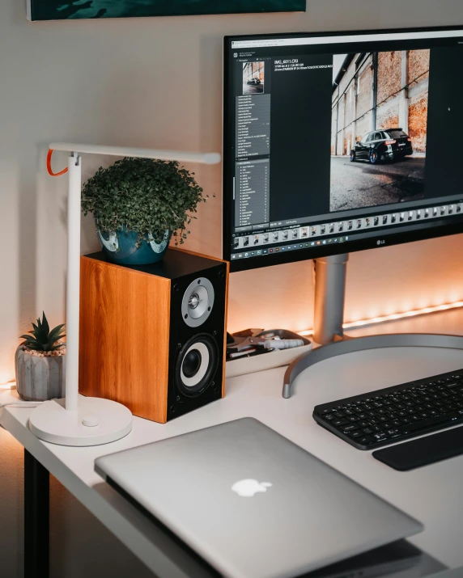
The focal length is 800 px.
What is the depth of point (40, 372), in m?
1.297
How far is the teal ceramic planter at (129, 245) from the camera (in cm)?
127.1
